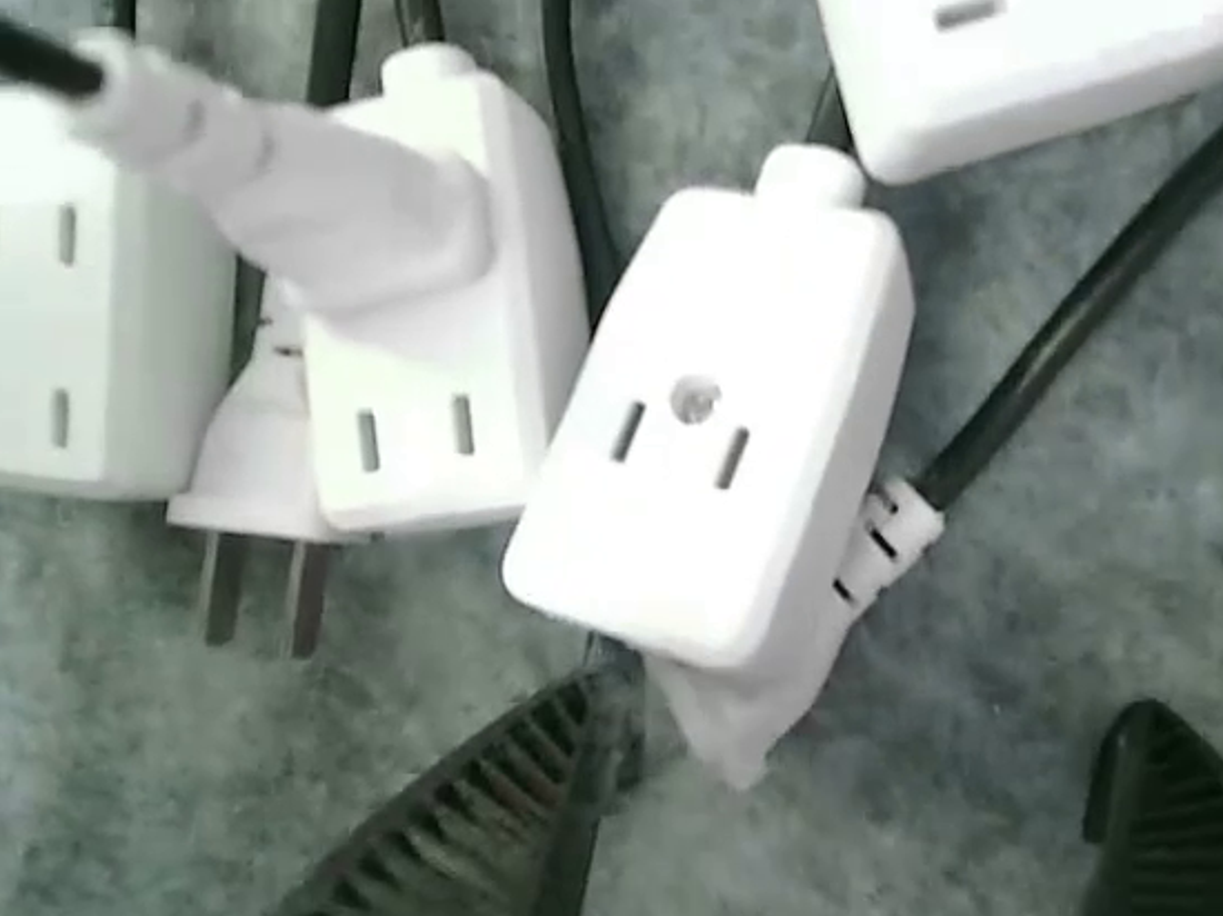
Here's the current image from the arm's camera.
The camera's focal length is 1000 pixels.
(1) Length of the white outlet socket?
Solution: 5.6 cm
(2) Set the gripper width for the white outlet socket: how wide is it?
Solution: 3.2 cm
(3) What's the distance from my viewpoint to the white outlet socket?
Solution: 10.0 cm
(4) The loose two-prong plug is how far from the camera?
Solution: 12.6 cm
